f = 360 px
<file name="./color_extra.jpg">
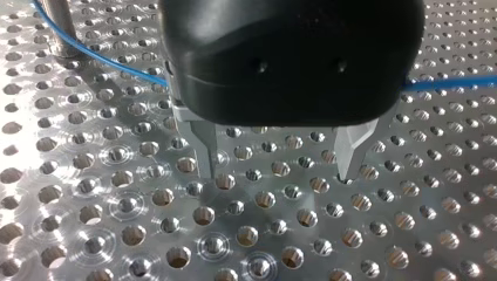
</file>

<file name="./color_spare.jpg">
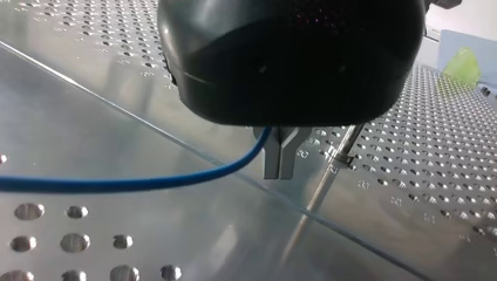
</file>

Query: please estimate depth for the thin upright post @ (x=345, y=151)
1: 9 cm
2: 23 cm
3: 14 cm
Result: 2
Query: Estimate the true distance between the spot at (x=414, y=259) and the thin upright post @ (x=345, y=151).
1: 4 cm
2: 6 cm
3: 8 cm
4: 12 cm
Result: 3
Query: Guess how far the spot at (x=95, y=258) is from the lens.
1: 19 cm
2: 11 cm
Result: 2
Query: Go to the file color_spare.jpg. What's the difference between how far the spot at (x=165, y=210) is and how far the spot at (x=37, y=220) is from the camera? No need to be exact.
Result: 2 cm
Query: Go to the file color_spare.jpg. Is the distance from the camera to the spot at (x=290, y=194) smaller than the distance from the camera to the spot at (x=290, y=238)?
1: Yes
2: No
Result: 2
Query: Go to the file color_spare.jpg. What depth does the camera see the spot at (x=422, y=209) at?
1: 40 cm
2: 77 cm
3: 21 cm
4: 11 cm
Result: 3
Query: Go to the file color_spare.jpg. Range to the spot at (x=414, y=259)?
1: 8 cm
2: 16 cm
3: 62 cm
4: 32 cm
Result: 2
